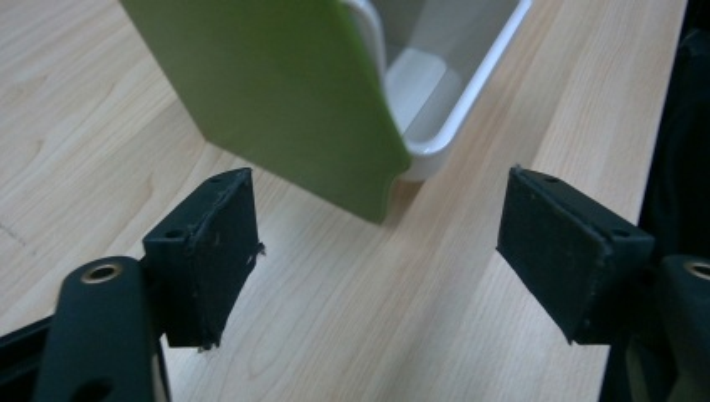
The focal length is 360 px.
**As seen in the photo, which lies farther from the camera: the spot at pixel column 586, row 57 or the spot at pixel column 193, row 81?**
spot at pixel column 586, row 57

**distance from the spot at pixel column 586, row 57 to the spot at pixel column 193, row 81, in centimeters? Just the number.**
26.2

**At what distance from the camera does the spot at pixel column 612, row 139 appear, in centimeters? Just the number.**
21.8

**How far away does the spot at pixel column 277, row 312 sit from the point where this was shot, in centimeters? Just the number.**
17.6

